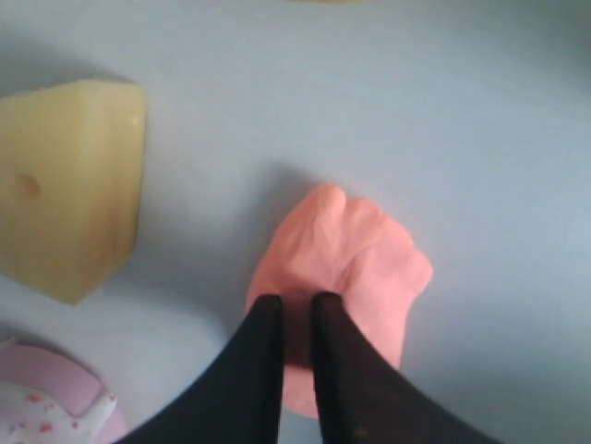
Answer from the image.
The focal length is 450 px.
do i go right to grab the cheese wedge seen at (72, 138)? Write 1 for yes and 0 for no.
0
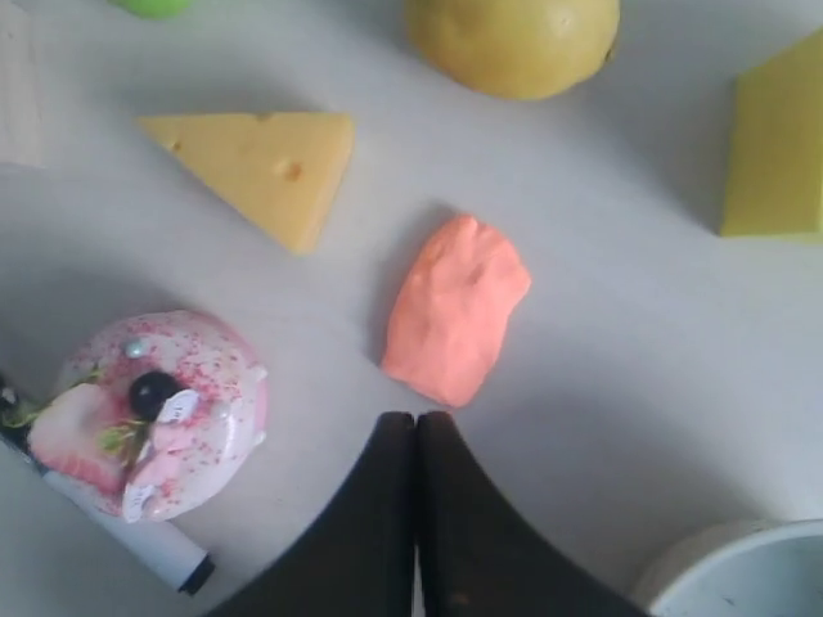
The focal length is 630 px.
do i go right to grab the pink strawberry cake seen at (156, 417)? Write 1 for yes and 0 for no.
0
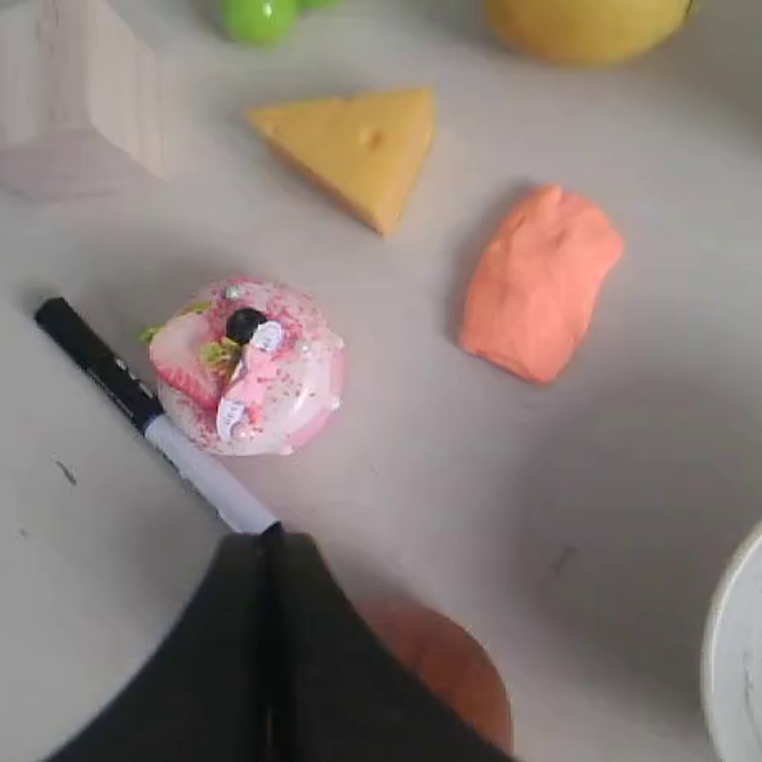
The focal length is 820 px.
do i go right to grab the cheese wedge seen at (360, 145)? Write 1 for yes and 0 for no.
1
